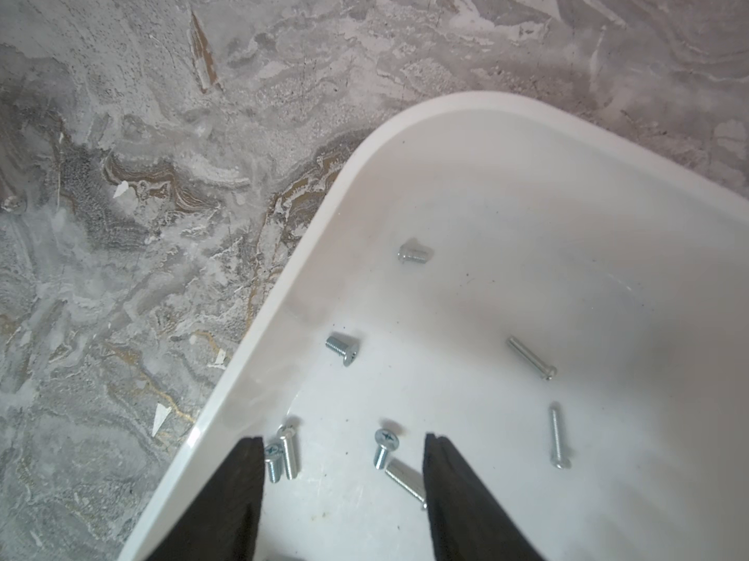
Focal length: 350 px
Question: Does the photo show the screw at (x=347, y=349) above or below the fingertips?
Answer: The screw at (x=347, y=349) appears above the fingertips in the photo.

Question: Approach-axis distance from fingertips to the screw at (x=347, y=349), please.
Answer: Looks like 7.6 cm.

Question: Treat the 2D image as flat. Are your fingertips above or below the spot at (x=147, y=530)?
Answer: The fingertips appear above the spot at (x=147, y=530) in the 2D image.

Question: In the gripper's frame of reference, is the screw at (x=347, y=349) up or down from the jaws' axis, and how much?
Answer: The gripper should go 3.2 cm down.

